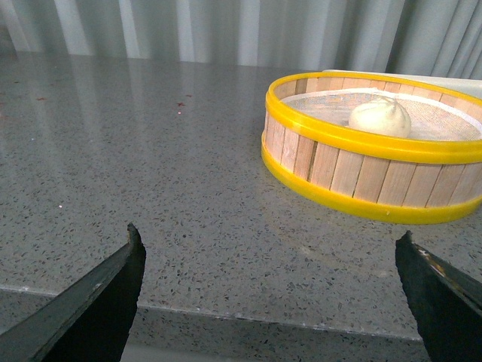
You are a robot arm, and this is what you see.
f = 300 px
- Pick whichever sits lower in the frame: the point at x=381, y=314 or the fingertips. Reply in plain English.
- In the frame, the point at x=381, y=314 appears lower than the fingertips.
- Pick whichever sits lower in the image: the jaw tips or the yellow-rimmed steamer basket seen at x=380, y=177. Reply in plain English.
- The jaw tips are lower in the image.
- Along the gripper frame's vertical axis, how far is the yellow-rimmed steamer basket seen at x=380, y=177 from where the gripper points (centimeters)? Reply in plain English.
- Move 3.3cm down.
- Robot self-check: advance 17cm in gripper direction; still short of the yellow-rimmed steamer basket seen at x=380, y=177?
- No.
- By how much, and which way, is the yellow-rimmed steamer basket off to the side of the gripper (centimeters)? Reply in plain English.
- Estimate: 9.2cm right.
